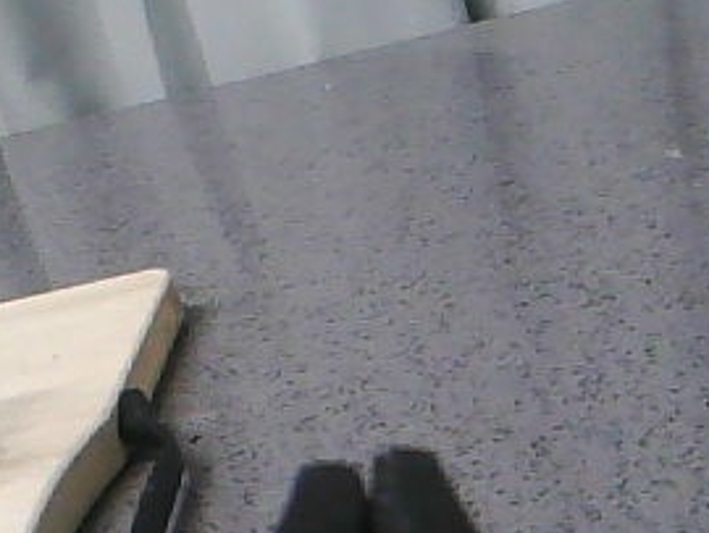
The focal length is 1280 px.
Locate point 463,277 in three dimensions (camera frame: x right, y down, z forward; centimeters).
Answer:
(3.5, 0.3, 41.6)

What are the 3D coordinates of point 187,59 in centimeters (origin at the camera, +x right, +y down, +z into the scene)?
(-10.2, -12.6, 77.9)

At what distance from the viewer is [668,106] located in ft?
1.685

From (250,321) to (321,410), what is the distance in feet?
0.248

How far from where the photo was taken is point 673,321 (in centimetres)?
35.2

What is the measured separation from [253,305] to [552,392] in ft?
0.452

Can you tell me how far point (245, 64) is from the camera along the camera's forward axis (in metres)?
0.765

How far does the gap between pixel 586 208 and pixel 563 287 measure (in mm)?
59

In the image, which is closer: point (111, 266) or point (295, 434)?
point (295, 434)

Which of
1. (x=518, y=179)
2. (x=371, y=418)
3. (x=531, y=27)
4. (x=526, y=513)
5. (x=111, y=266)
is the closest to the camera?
(x=526, y=513)

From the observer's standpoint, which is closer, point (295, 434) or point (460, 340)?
point (295, 434)

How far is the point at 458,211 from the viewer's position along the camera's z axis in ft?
1.542

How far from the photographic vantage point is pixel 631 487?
29.0cm

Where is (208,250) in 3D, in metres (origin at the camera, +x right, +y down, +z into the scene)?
(-0.057, -0.006, 0.502)

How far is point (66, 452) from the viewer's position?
0.339 m

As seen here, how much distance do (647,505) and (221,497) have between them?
110mm

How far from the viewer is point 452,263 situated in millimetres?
429

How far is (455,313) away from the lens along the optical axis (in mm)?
393

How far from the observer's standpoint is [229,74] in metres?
0.770

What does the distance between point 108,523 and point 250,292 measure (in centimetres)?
13.1

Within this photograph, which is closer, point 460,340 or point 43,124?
point 460,340

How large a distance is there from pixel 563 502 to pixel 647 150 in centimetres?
21.6

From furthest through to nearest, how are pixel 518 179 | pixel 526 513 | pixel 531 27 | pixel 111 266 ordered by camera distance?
1. pixel 531 27
2. pixel 111 266
3. pixel 518 179
4. pixel 526 513
